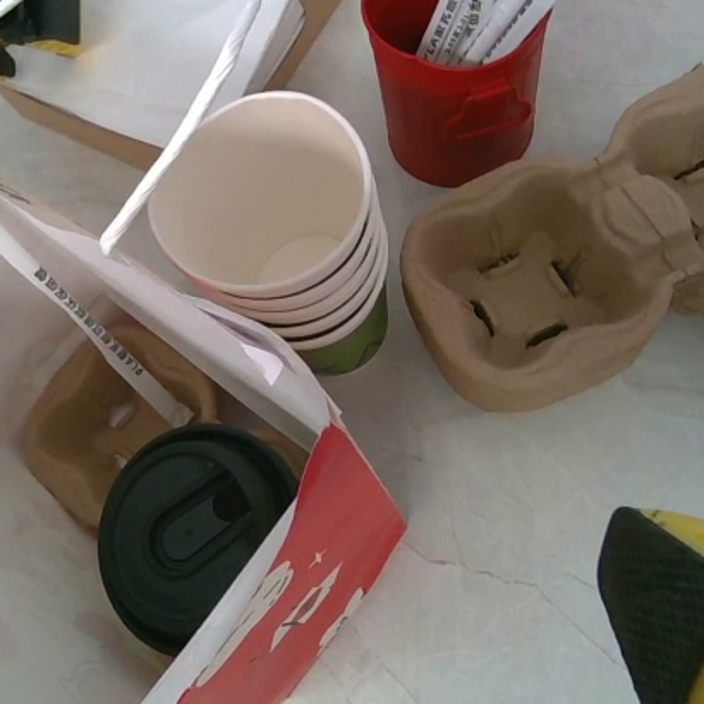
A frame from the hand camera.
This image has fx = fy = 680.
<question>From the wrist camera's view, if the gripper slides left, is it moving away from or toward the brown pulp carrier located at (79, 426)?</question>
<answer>Toward</answer>
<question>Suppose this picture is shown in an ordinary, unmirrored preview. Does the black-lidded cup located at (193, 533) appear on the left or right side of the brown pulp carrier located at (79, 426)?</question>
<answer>Right</answer>
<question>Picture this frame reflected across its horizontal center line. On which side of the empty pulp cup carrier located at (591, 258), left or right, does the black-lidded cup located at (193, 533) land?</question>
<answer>Left</answer>
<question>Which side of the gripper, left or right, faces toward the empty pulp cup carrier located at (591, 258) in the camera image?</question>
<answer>Right</answer>
